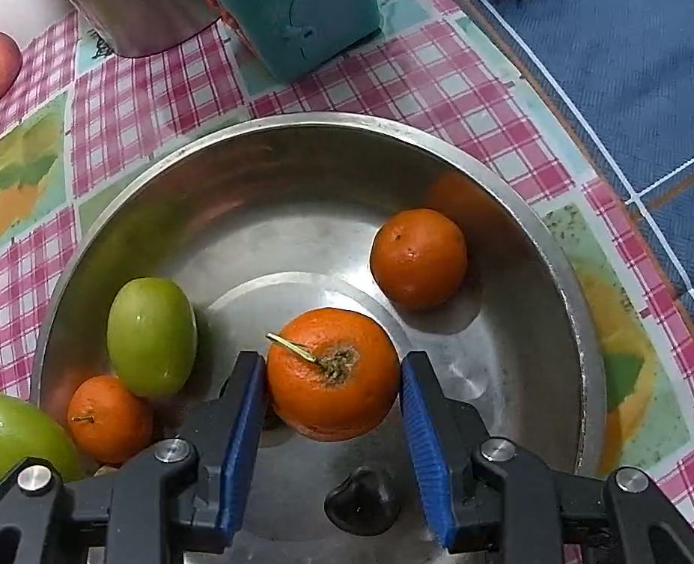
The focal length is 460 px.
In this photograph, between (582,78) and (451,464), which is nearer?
(451,464)

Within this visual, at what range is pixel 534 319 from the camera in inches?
5.98

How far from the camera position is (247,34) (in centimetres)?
19.7

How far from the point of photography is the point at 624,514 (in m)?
0.06

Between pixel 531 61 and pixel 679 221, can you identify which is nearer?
pixel 679 221

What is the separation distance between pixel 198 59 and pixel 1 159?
0.619 feet

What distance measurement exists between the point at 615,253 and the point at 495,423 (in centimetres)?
8.6

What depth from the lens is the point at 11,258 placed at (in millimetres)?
247

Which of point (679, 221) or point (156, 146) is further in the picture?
point (156, 146)

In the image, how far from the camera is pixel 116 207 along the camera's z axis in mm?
192

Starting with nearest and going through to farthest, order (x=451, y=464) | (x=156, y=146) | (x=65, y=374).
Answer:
1. (x=451, y=464)
2. (x=65, y=374)
3. (x=156, y=146)

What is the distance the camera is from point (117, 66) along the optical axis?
0.28m

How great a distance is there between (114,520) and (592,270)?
0.18 meters

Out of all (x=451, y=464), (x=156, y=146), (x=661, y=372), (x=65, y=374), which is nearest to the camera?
(x=451, y=464)

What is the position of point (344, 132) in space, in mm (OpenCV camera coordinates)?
(-1, -60, 177)

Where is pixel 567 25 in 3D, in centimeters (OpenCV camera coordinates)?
(12.5, -13.9, 20.5)

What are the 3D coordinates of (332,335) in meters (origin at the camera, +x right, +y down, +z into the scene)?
(-0.004, 0.014, 0.117)

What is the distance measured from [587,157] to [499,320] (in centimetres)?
8.9

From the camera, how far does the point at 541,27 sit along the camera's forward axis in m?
0.21

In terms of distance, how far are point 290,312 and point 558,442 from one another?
11.9 cm

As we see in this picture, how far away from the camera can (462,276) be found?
162mm

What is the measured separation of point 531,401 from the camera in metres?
0.15

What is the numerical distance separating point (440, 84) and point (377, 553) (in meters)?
0.21
